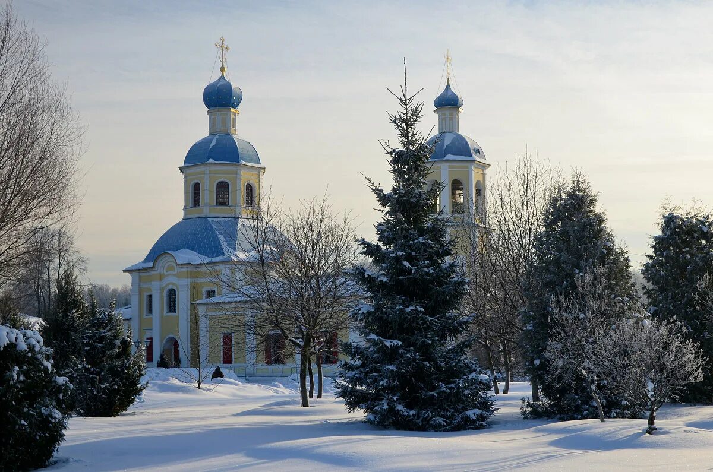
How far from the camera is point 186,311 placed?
1698 inches

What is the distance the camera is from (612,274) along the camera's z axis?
19.3 m

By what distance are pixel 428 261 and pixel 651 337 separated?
464cm

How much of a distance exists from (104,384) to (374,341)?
29.1ft

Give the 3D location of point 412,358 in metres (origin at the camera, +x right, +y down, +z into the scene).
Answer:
(1.13, 2.51, 16.06)

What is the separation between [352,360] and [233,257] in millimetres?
22941

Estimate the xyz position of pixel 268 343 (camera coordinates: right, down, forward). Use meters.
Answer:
(-4.07, 4.96, 36.28)

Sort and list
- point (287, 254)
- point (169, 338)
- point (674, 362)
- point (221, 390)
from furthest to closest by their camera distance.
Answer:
point (169, 338) → point (221, 390) → point (287, 254) → point (674, 362)

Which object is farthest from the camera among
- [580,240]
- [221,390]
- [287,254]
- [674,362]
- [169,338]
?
[169,338]

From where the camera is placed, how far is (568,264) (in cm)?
1953

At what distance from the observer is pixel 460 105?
4103 centimetres

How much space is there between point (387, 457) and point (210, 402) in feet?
64.7

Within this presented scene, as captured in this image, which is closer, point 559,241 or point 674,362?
point 674,362

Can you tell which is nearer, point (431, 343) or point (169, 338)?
point (431, 343)

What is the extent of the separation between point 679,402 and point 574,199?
7774mm

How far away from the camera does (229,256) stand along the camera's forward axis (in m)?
41.8

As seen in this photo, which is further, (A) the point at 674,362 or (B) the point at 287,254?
(B) the point at 287,254

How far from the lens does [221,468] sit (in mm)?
10977

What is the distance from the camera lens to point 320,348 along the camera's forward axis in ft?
83.5

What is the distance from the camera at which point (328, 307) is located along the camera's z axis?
23.0 meters

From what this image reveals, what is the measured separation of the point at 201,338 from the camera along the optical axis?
40.8 meters

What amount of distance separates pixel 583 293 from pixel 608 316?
0.81 m

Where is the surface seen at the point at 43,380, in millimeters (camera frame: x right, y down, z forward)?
(-4757, 2200, 11945)
